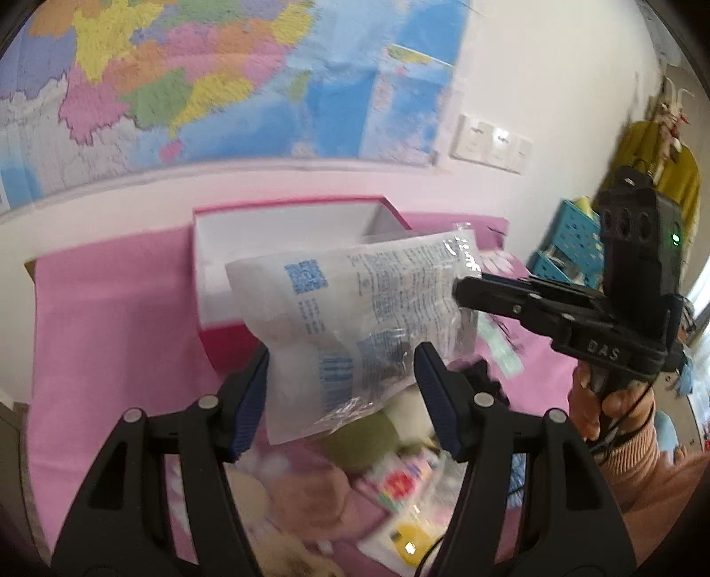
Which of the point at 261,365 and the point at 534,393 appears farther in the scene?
the point at 534,393

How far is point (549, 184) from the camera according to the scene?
1.899 ft

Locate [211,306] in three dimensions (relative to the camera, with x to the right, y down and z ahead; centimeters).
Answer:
(-17.0, 3.4, 31.9)

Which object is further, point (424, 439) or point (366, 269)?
point (424, 439)

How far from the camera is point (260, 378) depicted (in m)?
0.10

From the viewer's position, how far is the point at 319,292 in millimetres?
114

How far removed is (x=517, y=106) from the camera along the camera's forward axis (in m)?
0.38

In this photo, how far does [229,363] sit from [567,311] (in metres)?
0.28

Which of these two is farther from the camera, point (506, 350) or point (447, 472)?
point (506, 350)

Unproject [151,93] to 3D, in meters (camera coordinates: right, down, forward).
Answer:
(-0.232, -0.224, 0.207)

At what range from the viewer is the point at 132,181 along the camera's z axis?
273 millimetres

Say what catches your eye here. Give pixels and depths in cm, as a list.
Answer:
- plastic bag [368,320]: 12.6 cm

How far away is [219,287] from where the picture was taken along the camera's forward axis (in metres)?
0.34

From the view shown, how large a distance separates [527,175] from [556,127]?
162 mm

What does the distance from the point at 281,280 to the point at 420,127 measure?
38.7cm

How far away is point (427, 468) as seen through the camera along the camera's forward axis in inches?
8.02

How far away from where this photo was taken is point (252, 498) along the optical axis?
17.8cm

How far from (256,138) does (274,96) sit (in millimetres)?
62
